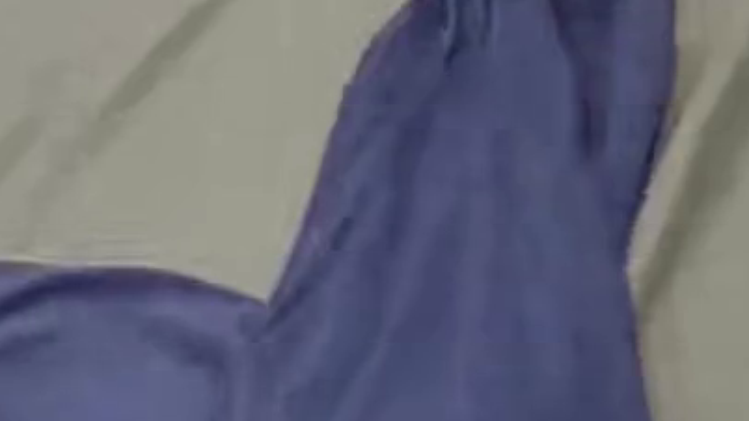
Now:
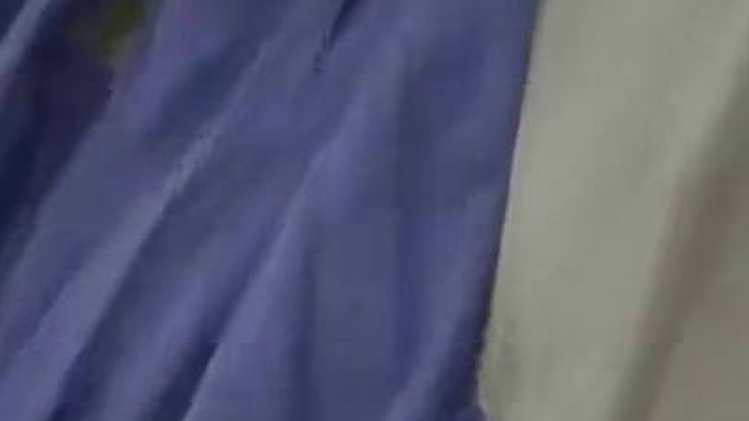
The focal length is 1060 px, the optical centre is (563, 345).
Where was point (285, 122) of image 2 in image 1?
[500, 129]
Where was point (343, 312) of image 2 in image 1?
[546, 190]
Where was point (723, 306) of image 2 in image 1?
[727, 179]
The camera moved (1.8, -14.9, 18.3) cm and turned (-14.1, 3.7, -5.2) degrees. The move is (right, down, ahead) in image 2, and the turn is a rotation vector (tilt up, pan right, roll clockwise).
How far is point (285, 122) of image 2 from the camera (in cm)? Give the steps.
Match in image 1: (500, 129)
Lens distortion: too large to triangulate
Estimated depth ≈ 21.5 cm
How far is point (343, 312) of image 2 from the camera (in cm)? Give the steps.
Match in image 1: (546, 190)
Lens distortion: small
With the camera's turn undone = (546, 190) rotated by (14.1, -3.7, 5.2) degrees = (501, -97)
Shift in y = -97 − 312 = -409 px
Pixels from centre = -97 − 345 = -442 px
Depth = (focal length × move down − pixels from centre × move ahead) ÷ shift = (1060 × (-14.9) − (-442) × 18.3) ÷ (-409) = (-15794 − (-8088.6)) ÷ (-409) = -7705.4 ÷ (-409) = 18.8 cm
